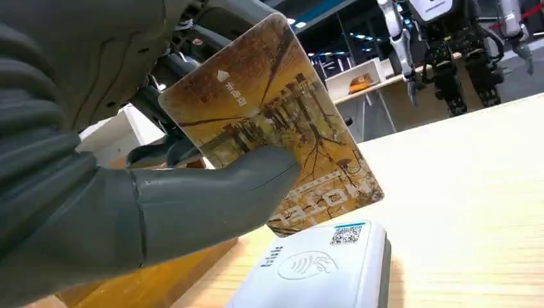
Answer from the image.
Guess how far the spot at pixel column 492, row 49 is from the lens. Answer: 5.1 ft.
